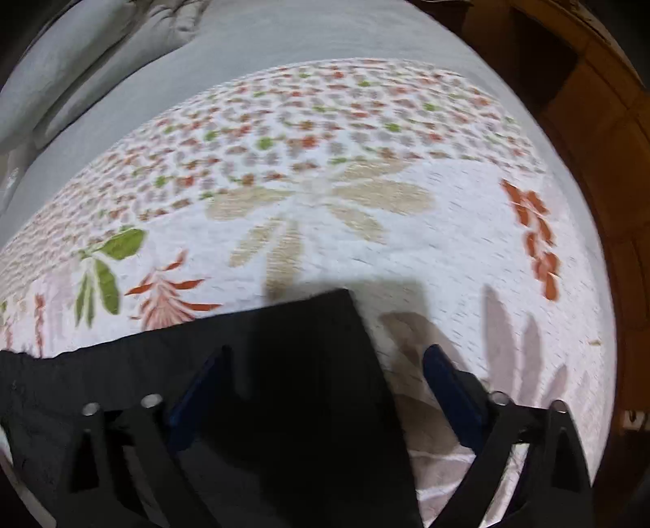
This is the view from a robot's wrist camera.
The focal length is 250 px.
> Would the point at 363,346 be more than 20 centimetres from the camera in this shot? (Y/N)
N
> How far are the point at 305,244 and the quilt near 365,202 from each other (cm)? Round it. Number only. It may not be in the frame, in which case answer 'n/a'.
5
